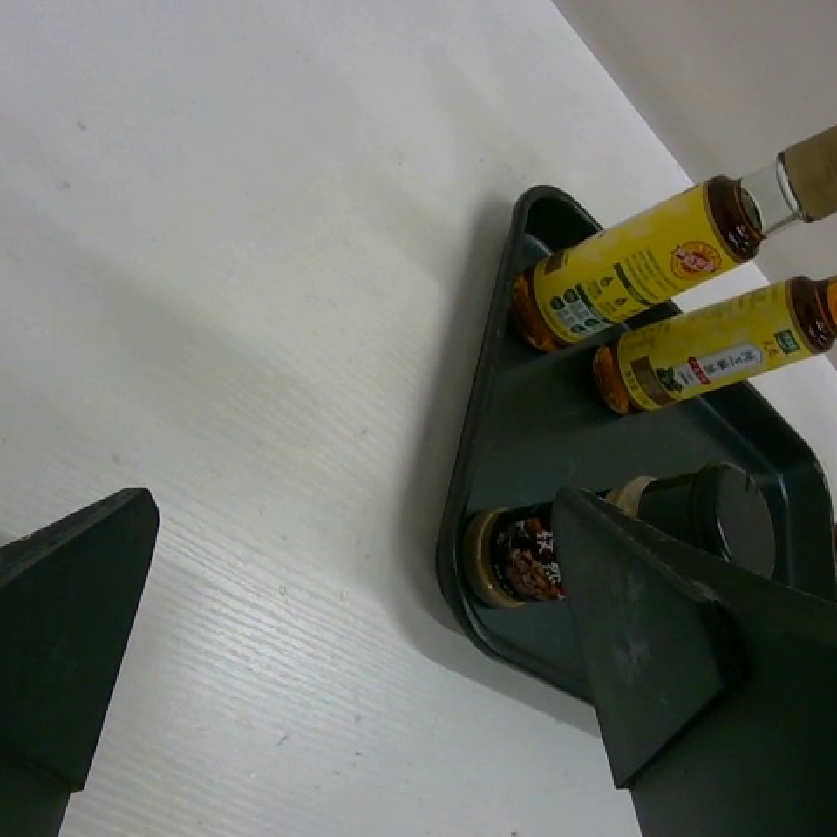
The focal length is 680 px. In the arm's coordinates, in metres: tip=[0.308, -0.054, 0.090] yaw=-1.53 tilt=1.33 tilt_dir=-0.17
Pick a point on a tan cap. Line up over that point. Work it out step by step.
Tan cap: pixel (836, 166)
Spot straight below the gripper: (192, 555)
Offset right in the picture ~ 0.153 m
Offset up in the picture ~ 0.130 m
Picture right, in the arm's axes = (cos(yaw), sin(yaw)) = (cos(-1.53), sin(-1.53)) = (0.041, -0.999)
Picture up, in the arm's axes = (-sin(yaw), cos(yaw)) = (0.999, 0.041)
Move = offset right * picture right + offset up * picture up = 0.153 * (0.041, -0.999) + 0.130 * (0.999, 0.041) = (0.136, -0.148) m
Goal = tip + move = (0.308, -0.054) + (0.136, -0.148) = (0.444, -0.202) m
Distance to move = sqrt(0.136**2 + (-0.148)**2) = 0.201 m
Lined up before moving (within 0.02 m)? 0.201 >= 0.02, so no
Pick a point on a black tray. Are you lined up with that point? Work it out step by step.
Black tray: pixel (543, 435)
Spot straight below the gripper: (192, 555)
Offset right in the picture ~ 0.170 m
Offset up in the picture ~ 0.076 m
Picture right, in the arm's axes = (cos(yaw), sin(yaw)) = (cos(-1.53), sin(-1.53)) = (0.041, -0.999)
Picture up, in the arm's axes = (-sin(yaw), cos(yaw)) = (0.999, 0.041)
Move = offset right * picture right + offset up * picture up = 0.170 * (0.041, -0.999) + 0.076 * (0.999, 0.041) = (0.083, -0.167) m
Goal = tip + move = (0.308, -0.054) + (0.083, -0.167) = (0.391, -0.221) m
Distance to move = sqrt(0.083**2 + (-0.167)**2) = 0.186 m
Lined up (within 0.02 m)? 0.186 >= 0.02, so no
